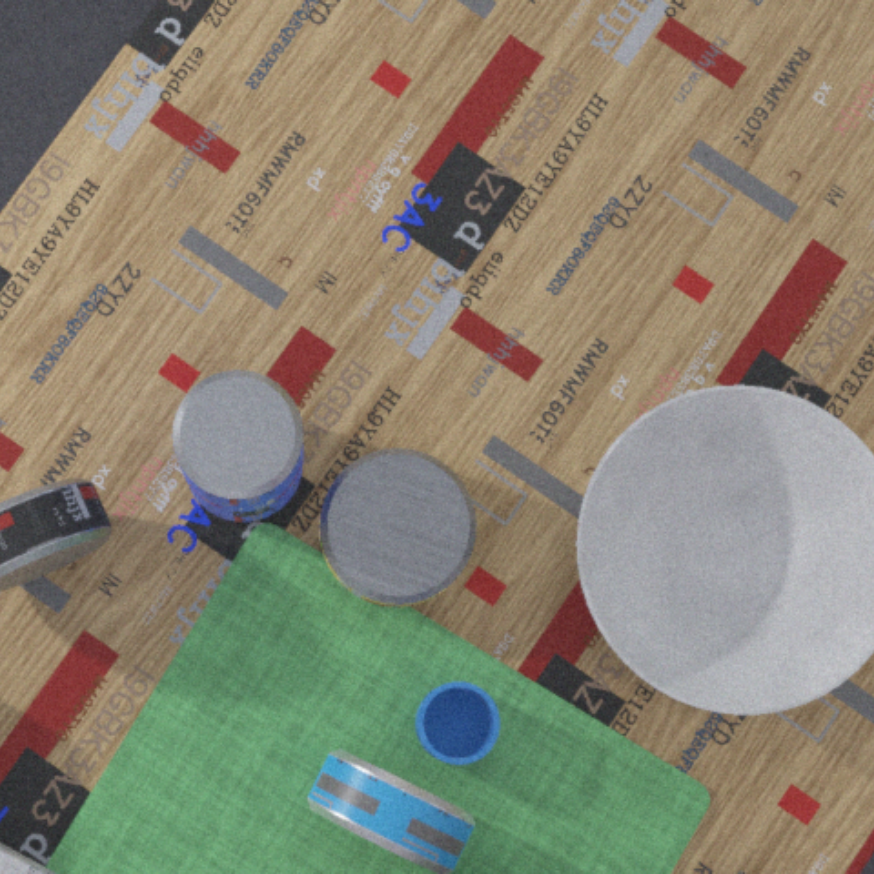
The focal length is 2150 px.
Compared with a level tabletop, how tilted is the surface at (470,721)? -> 0 deg
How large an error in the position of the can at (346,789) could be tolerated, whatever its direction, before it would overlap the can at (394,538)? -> 8 cm
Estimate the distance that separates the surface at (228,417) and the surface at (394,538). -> 13 cm
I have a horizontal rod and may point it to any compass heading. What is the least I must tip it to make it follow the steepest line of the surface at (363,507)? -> 0 deg
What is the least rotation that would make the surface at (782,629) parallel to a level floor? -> 41 deg
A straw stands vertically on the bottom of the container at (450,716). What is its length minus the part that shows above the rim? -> 3 cm
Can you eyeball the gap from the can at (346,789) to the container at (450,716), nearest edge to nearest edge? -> 2 cm
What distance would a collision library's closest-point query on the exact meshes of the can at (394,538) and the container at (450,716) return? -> 5 cm
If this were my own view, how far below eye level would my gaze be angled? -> 81 deg
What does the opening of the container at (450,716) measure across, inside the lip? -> 4 cm
